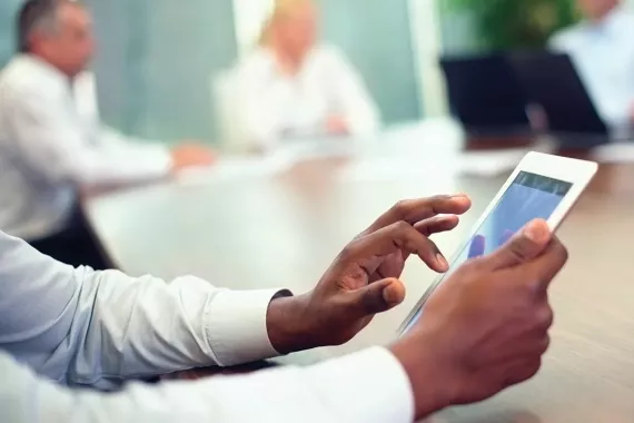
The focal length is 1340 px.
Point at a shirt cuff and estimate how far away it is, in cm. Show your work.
Position in the image: (239, 326)
Edge pixels: (227, 366), (250, 291)
Size in pixels = sqrt((250 - 227)^2 + (366 - 291)^2) = 78 px
Actual size: about 9.5 cm
Depth = focal length * actual size / size in pixels = 1340 * 9.5 / 78 = 163.2 cm
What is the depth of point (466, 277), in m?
1.43
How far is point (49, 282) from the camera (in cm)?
163.9
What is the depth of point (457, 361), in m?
1.41
